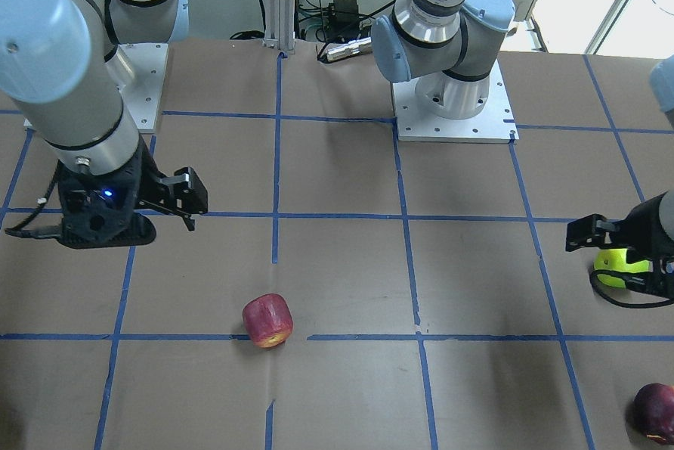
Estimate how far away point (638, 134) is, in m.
1.11
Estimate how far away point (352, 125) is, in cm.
109.2
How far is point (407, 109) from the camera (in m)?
1.10
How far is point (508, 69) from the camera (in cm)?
119.7
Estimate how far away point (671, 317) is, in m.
0.91
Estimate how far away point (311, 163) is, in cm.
103.7
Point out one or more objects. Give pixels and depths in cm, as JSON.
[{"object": "dark red apple", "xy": [663, 413], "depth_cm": 75.8}]
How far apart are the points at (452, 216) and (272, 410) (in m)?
0.49
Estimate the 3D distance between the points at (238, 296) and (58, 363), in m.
0.29
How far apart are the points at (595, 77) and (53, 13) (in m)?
1.21
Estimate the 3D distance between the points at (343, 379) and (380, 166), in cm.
43.8
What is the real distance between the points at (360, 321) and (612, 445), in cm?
42.3
